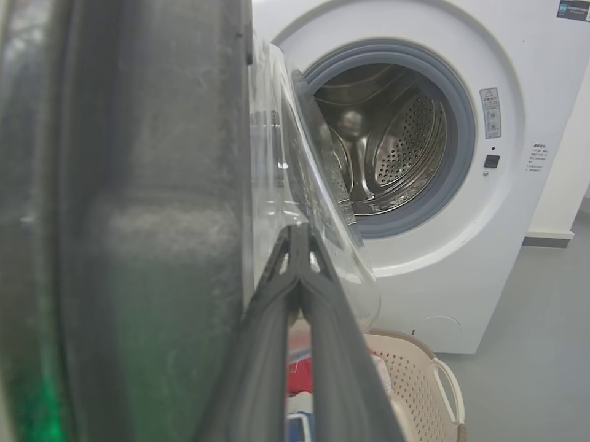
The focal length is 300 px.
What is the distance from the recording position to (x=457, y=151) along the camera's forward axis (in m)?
0.493

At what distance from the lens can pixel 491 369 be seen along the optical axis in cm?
67.0

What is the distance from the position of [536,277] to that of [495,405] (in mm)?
606

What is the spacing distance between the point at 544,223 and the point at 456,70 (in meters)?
1.055

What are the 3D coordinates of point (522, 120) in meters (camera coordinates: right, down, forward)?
(0.364, -0.162, 0.446)

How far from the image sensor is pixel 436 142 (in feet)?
1.680

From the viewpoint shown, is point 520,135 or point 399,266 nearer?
point 520,135

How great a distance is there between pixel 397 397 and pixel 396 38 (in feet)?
2.124

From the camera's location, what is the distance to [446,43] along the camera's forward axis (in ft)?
1.391

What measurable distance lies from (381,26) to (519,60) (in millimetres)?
210

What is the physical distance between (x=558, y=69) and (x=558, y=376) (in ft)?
2.211

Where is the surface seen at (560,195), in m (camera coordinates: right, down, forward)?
(1.030, -0.098, 1.074)

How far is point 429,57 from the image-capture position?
433mm

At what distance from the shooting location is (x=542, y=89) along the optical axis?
1.366 ft

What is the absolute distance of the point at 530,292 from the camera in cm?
91.4

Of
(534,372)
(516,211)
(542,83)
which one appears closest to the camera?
(542,83)

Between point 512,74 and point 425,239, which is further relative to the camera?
point 425,239

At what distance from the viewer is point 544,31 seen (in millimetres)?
387

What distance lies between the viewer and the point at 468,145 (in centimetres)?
48.4

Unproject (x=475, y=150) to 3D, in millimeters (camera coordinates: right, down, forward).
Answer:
(308, -121, 489)

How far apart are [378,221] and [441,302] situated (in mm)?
226

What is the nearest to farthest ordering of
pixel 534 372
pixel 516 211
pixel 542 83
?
pixel 542 83 < pixel 516 211 < pixel 534 372

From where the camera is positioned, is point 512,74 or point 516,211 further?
point 516,211
